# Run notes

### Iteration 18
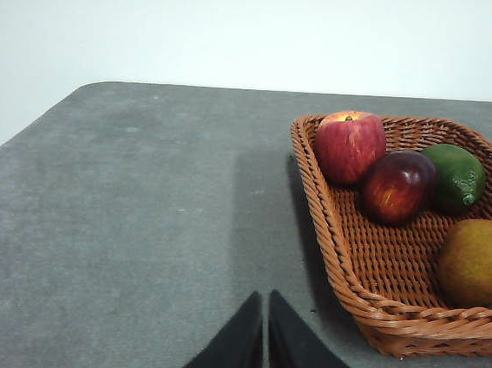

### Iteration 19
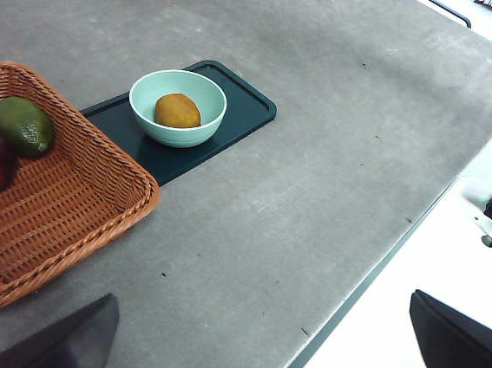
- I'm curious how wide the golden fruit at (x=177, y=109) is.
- approximately 2.2 inches
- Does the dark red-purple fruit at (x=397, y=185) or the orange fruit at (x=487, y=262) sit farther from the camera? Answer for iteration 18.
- the dark red-purple fruit
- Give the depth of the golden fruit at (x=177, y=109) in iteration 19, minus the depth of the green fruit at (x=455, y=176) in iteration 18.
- 6.1 inches
